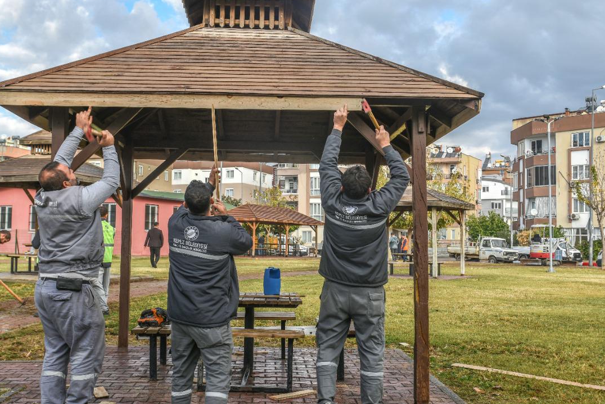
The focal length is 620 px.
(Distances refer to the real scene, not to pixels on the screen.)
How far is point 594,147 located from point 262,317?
184 ft

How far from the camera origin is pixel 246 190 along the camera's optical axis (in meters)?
75.6

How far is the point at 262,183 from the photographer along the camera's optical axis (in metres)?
79.5

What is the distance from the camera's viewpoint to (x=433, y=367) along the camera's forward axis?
7.75m

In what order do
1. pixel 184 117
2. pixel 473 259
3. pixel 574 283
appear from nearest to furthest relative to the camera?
pixel 184 117 → pixel 574 283 → pixel 473 259

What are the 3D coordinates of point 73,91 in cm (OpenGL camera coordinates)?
(-221, 106, -591)

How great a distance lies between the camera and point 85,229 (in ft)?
16.5

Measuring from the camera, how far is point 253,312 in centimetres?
670

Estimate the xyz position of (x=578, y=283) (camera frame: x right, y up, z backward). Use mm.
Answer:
(9878, -2926, -22122)

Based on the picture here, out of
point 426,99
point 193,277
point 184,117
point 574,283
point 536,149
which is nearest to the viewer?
point 193,277

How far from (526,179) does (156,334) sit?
61504 millimetres

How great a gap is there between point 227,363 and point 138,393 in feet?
6.18

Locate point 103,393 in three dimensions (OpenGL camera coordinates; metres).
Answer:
(-1.91, -1.83, -5.86)

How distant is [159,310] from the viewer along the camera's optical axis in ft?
22.0

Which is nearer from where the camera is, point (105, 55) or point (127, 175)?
point (105, 55)

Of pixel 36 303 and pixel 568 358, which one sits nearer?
pixel 36 303

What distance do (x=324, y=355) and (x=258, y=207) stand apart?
108 feet

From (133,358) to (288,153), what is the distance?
3.46 metres

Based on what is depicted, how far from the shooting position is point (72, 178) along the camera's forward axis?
5.20 m

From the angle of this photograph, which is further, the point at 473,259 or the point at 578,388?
the point at 473,259

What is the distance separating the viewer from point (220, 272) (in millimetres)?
4699

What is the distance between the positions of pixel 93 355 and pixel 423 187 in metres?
3.38

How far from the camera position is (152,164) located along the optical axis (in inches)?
2373
